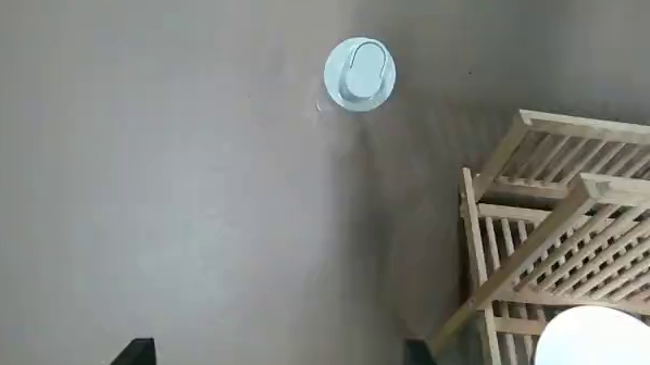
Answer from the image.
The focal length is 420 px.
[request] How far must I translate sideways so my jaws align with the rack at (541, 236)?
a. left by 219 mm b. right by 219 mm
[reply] b
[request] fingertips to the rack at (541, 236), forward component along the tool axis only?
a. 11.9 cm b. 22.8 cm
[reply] b
